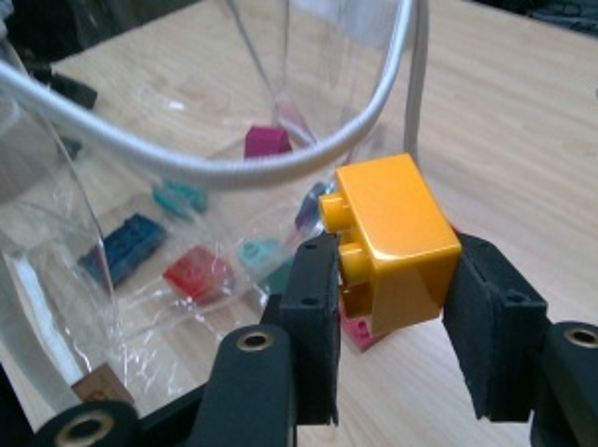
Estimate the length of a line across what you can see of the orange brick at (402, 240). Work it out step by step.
Physical size ≈ 2.5 cm
Endpoints: (339, 255), (453, 229)
Size in pixels = sqrt((453 - 339)^2 + (255 - 229)^2) = 117 px
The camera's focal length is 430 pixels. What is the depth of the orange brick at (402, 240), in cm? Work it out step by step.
Distance from the camera = focal length * physical size / size in pixels = 430 * 2.5 / 117 = 9.2 cm
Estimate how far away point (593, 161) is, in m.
0.35
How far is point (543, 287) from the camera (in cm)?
27.8
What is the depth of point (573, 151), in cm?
35.7
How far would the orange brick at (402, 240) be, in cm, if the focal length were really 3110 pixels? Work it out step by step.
Distance from the camera = focal length * physical size / size in pixels = 3110 * 2.5 / 117 = 66.5 cm
